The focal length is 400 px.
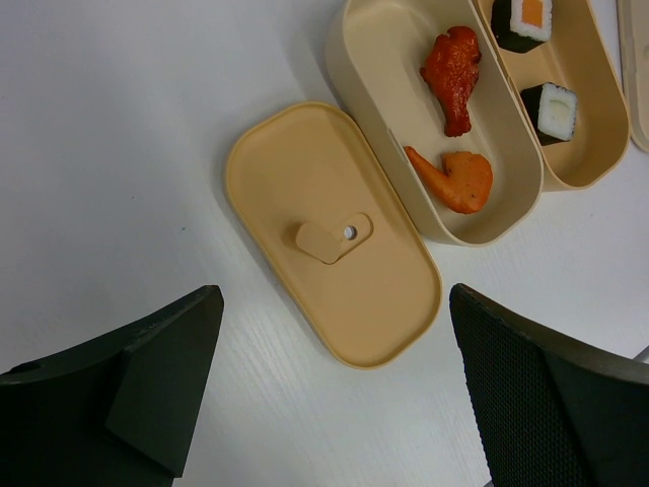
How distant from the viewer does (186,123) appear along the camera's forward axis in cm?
24.2

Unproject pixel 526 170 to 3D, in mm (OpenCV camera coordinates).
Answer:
(149, -55, 298)

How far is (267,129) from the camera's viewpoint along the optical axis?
253mm

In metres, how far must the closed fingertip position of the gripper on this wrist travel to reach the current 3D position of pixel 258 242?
0.115

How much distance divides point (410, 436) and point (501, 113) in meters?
0.255

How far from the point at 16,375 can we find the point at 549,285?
0.378 metres

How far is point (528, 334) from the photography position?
9.4cm

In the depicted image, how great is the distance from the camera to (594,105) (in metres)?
0.334

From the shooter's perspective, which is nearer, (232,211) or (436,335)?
(232,211)

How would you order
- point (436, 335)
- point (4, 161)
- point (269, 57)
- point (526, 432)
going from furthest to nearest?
point (436, 335)
point (269, 57)
point (4, 161)
point (526, 432)

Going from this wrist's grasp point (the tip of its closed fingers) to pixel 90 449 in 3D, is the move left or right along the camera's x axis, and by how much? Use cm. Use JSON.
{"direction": "left", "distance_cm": 4.5}

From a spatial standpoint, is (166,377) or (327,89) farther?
(327,89)

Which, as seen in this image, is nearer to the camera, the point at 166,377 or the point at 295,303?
the point at 166,377

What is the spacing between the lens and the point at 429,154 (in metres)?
0.298

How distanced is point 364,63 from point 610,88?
207mm

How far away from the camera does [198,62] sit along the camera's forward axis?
243mm

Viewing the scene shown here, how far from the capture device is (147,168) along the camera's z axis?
0.235m

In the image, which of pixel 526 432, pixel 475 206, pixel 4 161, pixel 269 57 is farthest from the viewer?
pixel 475 206

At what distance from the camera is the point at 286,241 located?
0.856ft

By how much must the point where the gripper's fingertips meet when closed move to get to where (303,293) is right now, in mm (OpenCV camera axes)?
(-18, 14, 117)

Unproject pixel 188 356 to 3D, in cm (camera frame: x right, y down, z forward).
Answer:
(-4.2, 3.3, 11.7)

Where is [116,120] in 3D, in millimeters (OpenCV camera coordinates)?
(-124, -72, 229)

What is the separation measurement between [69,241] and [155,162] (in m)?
0.066

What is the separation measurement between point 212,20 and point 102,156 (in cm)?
10.8

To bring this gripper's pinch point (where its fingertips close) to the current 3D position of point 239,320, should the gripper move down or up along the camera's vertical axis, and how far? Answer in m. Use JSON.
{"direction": "down", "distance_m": 0.030}

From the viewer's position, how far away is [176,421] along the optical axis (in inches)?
4.30

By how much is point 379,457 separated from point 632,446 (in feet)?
0.895
